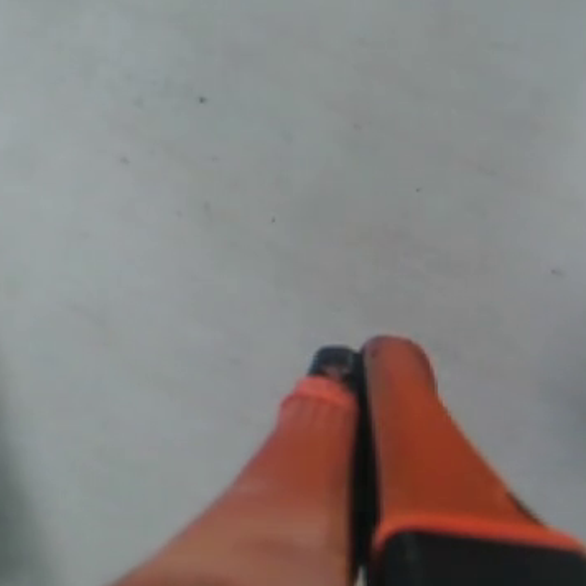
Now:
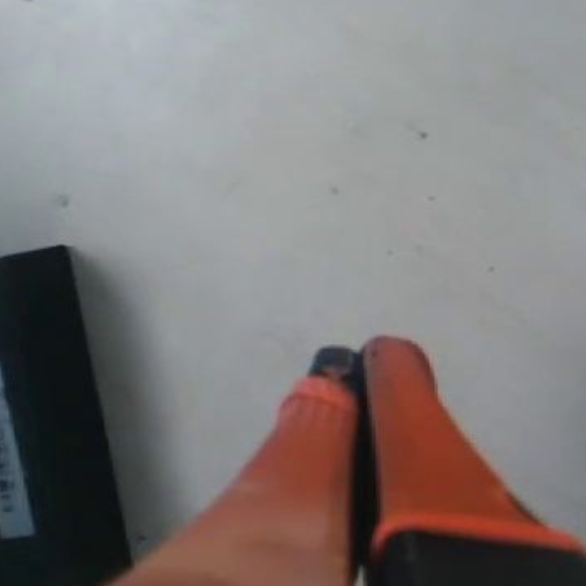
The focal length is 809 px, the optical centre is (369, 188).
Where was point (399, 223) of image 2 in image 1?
[190, 189]
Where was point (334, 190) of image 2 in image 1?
[128, 163]
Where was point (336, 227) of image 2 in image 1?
[133, 199]
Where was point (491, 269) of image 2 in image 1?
[278, 224]
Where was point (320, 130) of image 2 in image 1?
[109, 107]
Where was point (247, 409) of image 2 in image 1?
[66, 383]
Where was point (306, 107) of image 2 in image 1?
[95, 86]
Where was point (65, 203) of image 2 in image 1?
out of view
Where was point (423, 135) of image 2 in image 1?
[205, 103]
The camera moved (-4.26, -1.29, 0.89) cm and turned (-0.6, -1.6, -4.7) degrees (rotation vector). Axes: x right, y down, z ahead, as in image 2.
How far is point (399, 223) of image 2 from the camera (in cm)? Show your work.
In image 1: (190, 189)
Lens distortion: small
With the camera's turn undone = (190, 189) rotated by (0.6, 1.6, 4.7) degrees = (214, 167)
Shift in x = 214 − 399 = -185 px
Pixels from centre = 214 − 369 = -155 px
Depth = (focal length × move right − pixels from centre × move ahead) / shift = (809 × (-4.26) − (-155) × 0.89) / (-185) = (-3446.34 − (-137.95)) / (-185) = -3308.39 / (-185) = 17.9 cm
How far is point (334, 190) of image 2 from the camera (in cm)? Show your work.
In image 1: (128, 163)
Lens distortion: small
With the camera's turn undone = (128, 163) rotated by (0.6, 1.6, 4.7) degrees = (155, 136)
Shift in x = 155 − 334 = -179 px
Pixels from centre = 155 − 369 = -214 px
Depth = (focal length × move right − pixels from centre × move ahead) / shift = (809 × (-4.26) − (-214) × 0.89) / (-179) = (-3446.34 − (-190.46)) / (-179) = -3255.88 / (-179) = 18.2 cm
